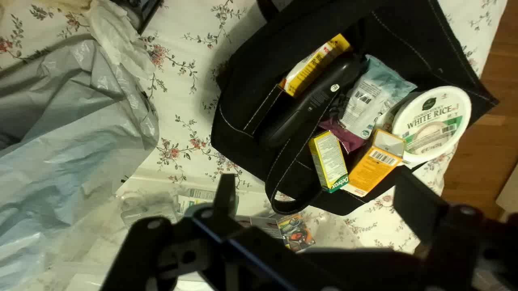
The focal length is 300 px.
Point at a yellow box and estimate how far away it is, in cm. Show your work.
Pixel: (382, 154)
Endpoints: (358, 154), (387, 174)
Size in the image = √((387 - 358)² + (174 - 154)²) = 35 px
Actual size ≈ 5.6 cm
Depth = focal length × actual size / size in the image = 300 × 5.6 / 35 = 48.0 cm
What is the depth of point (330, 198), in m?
0.571
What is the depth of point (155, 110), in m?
0.538
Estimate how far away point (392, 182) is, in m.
0.578
